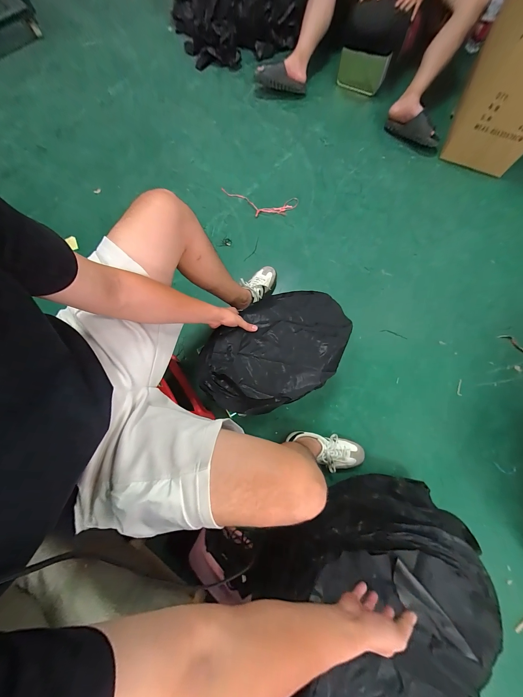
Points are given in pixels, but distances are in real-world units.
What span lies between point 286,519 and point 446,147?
1.61m

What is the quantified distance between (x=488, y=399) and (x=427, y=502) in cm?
51.3

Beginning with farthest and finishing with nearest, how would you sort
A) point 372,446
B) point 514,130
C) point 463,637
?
point 514,130
point 372,446
point 463,637

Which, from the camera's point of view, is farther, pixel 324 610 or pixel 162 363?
pixel 162 363

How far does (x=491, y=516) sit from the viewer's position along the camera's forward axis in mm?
783

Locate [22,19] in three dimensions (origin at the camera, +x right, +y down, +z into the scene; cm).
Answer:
(-140.1, -192.7, 141.8)

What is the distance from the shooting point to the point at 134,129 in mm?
1195

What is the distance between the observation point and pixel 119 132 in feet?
3.90

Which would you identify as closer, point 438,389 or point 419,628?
point 419,628

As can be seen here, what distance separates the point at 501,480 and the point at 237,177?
1650 millimetres

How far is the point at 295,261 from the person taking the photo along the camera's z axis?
1.05 meters

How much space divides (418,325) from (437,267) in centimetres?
29.0

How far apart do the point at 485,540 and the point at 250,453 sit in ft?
3.10

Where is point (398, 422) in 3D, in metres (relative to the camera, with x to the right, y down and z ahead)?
(0.498, 0.271, 0.871)

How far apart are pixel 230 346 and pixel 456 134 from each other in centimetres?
139.9

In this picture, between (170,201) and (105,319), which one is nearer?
(105,319)

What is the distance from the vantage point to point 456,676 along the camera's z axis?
1.453 ft

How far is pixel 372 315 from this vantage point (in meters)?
0.96

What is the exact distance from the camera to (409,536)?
0.49 meters

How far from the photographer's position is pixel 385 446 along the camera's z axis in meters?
0.85

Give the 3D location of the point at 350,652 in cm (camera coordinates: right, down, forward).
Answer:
(12.7, 43.9, 34.5)

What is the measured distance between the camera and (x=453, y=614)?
45.1cm

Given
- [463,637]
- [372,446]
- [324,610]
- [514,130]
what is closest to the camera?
[324,610]
